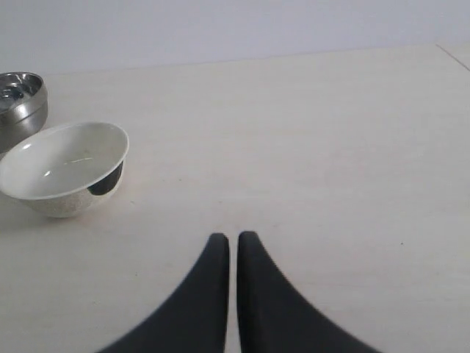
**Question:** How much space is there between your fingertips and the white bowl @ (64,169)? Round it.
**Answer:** About 35 cm straight-line.

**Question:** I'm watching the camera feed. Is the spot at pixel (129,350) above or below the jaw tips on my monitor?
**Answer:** The spot at pixel (129,350) appears below the jaw tips in the picture.

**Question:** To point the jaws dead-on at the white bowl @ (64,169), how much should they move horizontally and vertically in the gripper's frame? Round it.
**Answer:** It's 19 cm to the left and 8 cm down in the gripper's frame.

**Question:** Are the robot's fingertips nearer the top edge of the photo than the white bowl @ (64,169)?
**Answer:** No.

